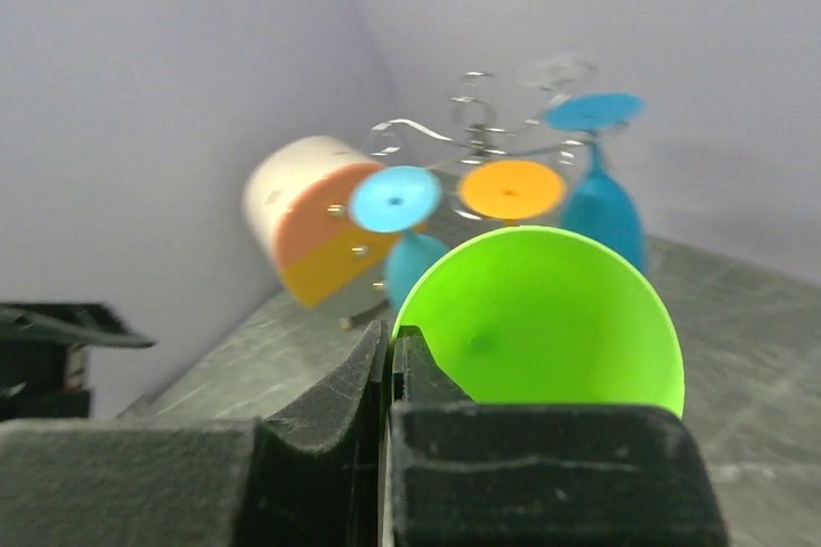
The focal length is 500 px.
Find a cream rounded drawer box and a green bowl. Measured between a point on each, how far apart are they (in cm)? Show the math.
Cream rounded drawer box: pixel (325, 255), depth ≈ 69.6 cm
Green bowl: pixel (537, 312), depth ≈ 17.5 cm
Gap across the image ≈ 17.5 cm
Depth gap = 69.6 − 17.5 = 52.1 cm
Total distance = √(gap across the image² + depth gap²) = √(17.5² + 52.1²) = 55.0 cm
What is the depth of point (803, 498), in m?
0.459
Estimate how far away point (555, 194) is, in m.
0.363
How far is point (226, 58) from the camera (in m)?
0.759
